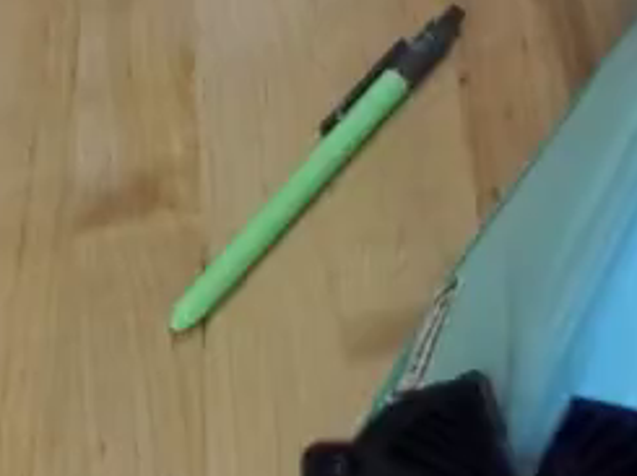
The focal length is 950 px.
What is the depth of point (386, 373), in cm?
28.8
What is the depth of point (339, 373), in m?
0.292
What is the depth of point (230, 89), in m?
0.341
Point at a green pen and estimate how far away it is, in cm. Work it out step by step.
Location: (412, 55)
Edges: (170, 323), (457, 7)
Apparent size = sqrt((457 - 170)^2 + (323 - 7)^2) = 427 px
Physical size: about 14.7 cm
Distance from the camera = focal length * physical size / apparent size = 950 * 14.7 / 427 = 32.7 cm
